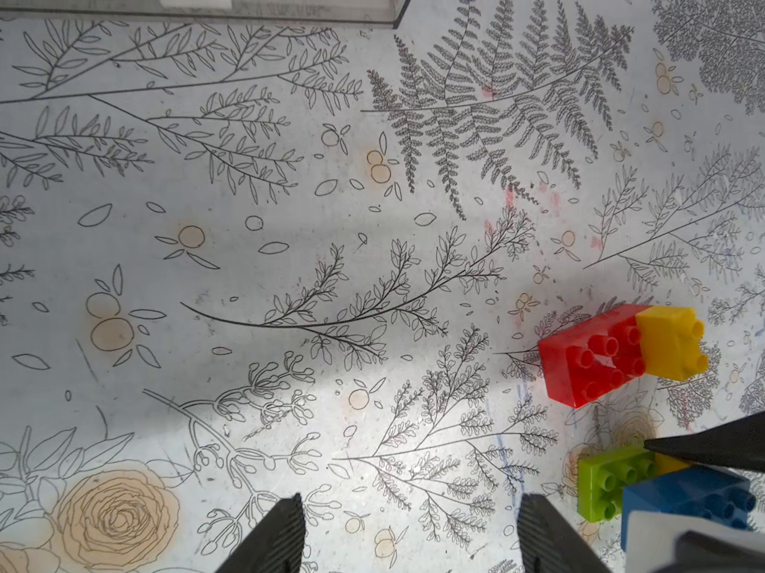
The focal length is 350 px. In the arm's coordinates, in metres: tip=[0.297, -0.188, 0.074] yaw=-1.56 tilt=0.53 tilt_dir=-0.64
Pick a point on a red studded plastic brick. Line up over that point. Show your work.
Red studded plastic brick: at (591, 357)
Spot straight below the gripper: (356, 425)
Offset right in the image ≈ 0.109 m
Offset up in the image ≈ 0.026 m
Image right, in the arm's axes = (cos(yaw), sin(yaw)) = (cos(-1.56), sin(-1.56)) = (0.011, -1.000)
Image up, in the arm's axes = (-sin(yaw), cos(yaw)) = (1.000, 0.011)
Move = offset right × image right + offset up × image up = 0.109 × (0.011, -1.000) + 0.026 × (1.000, 0.011) = (0.027, -0.109) m
Target = tip + move = (0.297, -0.188) + (0.027, -0.109) = (0.324, -0.297) m
Length of the move = √(0.027² + (-0.109)²) = 0.112 m
Lined up before moving (within 0.02 m)? 0.112 ≥ 0.02, so no
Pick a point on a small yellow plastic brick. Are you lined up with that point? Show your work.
Small yellow plastic brick: at (670, 327)
Spot straight below the gripper: (356, 425)
Offset right in the image ≈ 0.144 m
Offset up in the image ≈ 0.039 m
Image right, in the arm's axes = (cos(yaw), sin(yaw)) = (cos(-1.56), sin(-1.56)) = (0.011, -1.000)
Image up, in the arm's axes = (-sin(yaw), cos(yaw)) = (1.000, 0.011)
Move = offset right × image right + offset up × image up = 0.144 × (0.011, -1.000) + 0.039 × (1.000, 0.011) = (0.041, -0.144) m
Target = tip + move = (0.297, -0.188) + (0.041, -0.144) = (0.338, -0.332) m
Length of the move = √(0.041² + (-0.144)²) = 0.150 m
Lined up (within 0.02 m)? 0.150 ≥ 0.02, so no
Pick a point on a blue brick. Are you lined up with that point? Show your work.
Blue brick: at (708, 493)
Spot straight below the gripper: (356, 425)
Offset right in the image ≈ 0.159 m
Offset up in the image ≈ -0.035 m
Image right, in the arm's axes = (cos(yaw), sin(yaw)) = (cos(-1.56), sin(-1.56)) = (0.011, -1.000)
Image up, in the arm's axes = (-sin(yaw), cos(yaw)) = (1.000, 0.011)
Move = offset right × image right + offset up × image up = 0.159 × (0.011, -1.000) + (-0.035) × (1.000, 0.011) = (-0.033, -0.159) m
Target = tip + move = (0.297, -0.188) + (-0.033, -0.159) = (0.264, -0.347) m
Length of the move = √((-0.033)² + (-0.159)²) = 0.162 m
Lined up (within 0.02 m)? 0.162 ≥ 0.02, so no
